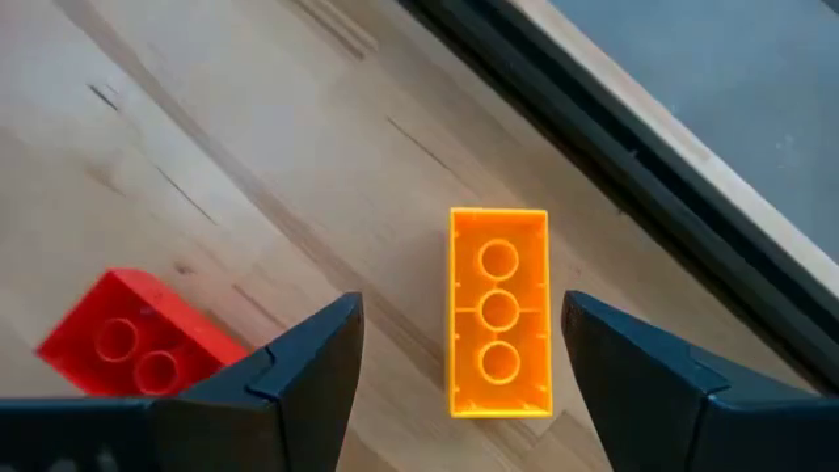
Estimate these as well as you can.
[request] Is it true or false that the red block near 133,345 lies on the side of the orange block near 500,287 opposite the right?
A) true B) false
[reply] A) true
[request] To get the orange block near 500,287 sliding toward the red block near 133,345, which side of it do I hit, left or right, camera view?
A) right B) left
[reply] A) right
